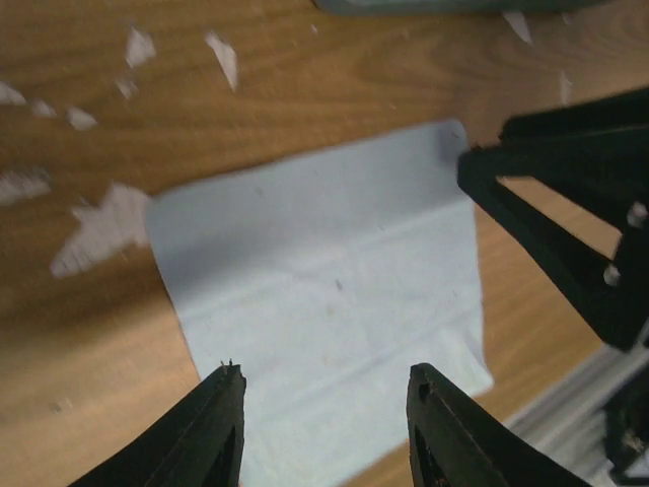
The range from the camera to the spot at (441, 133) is 166mm.
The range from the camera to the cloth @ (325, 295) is 153mm.
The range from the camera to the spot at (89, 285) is 114mm.
